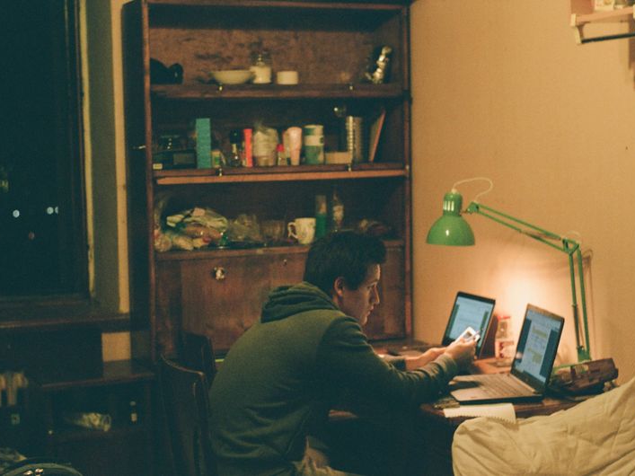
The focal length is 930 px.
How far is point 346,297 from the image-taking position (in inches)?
112

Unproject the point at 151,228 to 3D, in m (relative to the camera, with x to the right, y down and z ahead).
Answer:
(-0.72, -0.04, 4.06)

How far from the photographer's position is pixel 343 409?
3288 millimetres

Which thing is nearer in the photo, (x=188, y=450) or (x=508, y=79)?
(x=188, y=450)

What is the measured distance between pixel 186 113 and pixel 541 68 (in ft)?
5.67

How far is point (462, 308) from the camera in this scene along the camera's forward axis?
3.96 metres

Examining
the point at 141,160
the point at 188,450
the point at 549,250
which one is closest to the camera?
the point at 188,450

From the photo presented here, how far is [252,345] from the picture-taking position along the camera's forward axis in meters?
2.65

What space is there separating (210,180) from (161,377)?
4.96 feet

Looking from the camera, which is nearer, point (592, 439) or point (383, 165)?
point (592, 439)

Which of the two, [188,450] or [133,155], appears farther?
[133,155]

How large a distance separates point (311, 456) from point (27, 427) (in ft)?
5.17

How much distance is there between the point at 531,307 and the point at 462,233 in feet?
1.22

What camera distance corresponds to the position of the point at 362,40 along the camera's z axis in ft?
15.5

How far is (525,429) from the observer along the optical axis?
9.40 feet

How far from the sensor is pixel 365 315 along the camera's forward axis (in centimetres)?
292

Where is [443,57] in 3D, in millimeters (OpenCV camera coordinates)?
(566, -811, 4200)

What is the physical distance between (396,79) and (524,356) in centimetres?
170

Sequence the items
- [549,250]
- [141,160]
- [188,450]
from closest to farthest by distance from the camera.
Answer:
[188,450] → [549,250] → [141,160]

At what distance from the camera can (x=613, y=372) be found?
3.06m

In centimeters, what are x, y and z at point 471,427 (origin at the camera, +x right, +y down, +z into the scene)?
(46, 57, 280)

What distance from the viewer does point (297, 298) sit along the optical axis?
106 inches

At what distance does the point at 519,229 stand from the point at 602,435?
2.98ft
